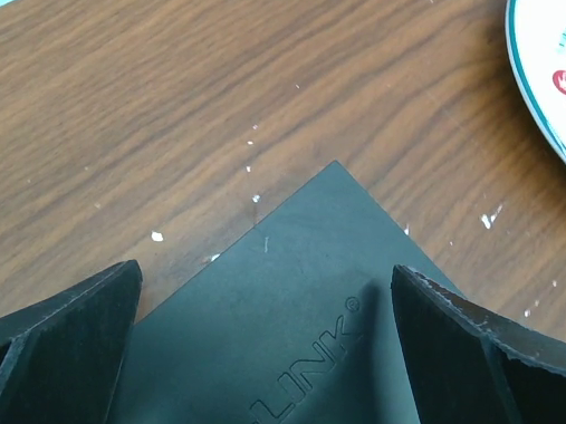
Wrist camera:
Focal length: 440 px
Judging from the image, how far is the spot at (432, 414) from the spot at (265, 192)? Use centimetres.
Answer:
11.0 cm
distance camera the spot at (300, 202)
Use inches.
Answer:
6.4 in
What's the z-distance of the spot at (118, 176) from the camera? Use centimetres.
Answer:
18.1 cm
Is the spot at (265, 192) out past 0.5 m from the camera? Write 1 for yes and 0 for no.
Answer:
0
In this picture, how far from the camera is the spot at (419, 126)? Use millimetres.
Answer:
215 mm
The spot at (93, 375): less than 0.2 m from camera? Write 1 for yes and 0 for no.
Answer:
1
